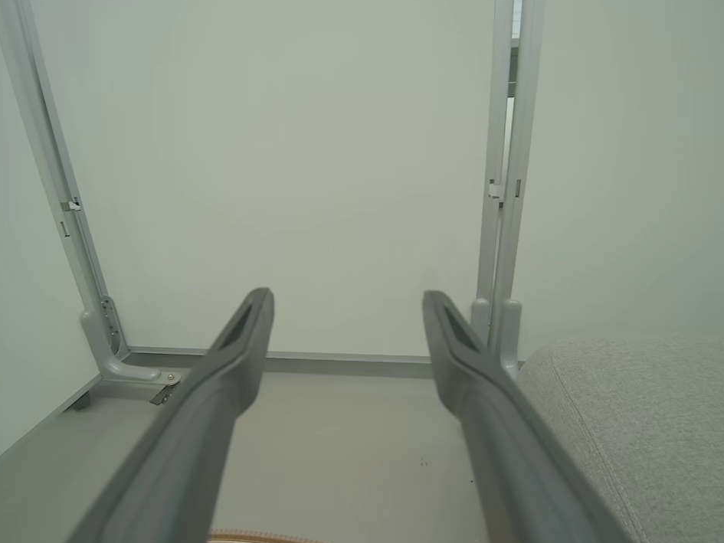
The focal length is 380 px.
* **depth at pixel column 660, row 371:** 41.1 centimetres
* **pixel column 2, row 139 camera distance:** 63.6 centimetres
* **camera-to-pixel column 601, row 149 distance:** 73.3 centimetres
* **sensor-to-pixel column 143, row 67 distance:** 75.0 centimetres
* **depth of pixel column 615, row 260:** 79.8 centimetres
